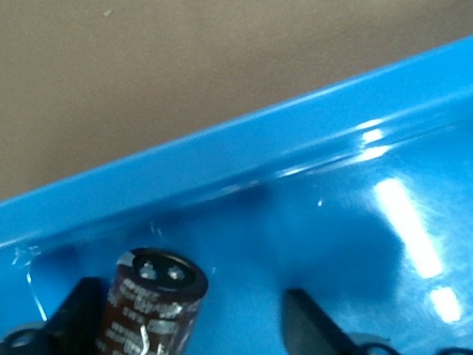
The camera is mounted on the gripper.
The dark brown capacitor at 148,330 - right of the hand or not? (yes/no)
No
